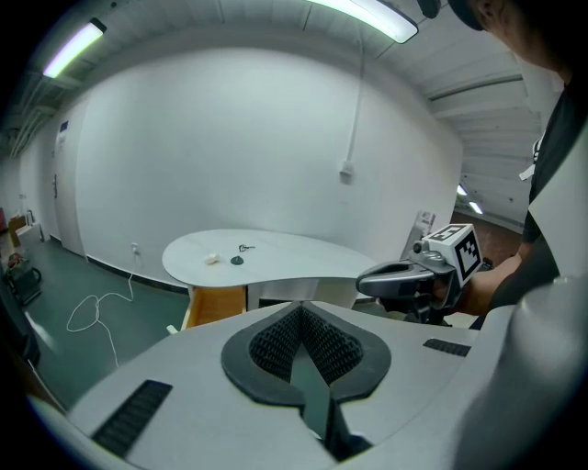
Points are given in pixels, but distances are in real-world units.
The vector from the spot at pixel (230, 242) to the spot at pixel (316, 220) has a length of 65.2 centimeters.
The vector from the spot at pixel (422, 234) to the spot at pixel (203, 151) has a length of 209.1 centimeters.
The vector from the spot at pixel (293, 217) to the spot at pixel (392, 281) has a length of 92.6 centimeters.
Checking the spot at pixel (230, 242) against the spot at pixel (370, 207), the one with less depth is the spot at pixel (230, 242).
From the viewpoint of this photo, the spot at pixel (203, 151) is 78.5 centimeters away.
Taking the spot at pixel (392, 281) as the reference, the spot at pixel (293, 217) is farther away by 89.4 centimeters.
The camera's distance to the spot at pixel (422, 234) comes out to 116.6 centimeters.
